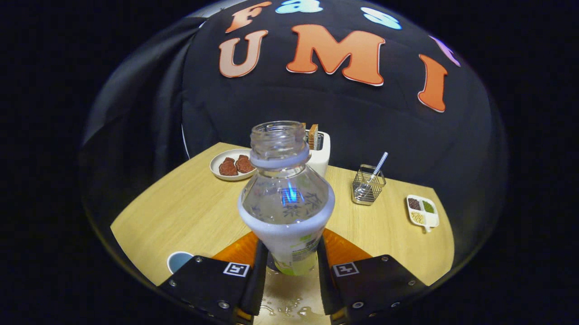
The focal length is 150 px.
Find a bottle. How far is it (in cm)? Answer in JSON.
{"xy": [286, 201], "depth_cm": 7.7}
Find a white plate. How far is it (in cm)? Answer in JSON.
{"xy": [232, 154], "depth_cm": 57.9}
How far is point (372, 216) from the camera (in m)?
0.365
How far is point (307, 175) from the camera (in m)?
0.086
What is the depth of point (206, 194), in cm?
39.7
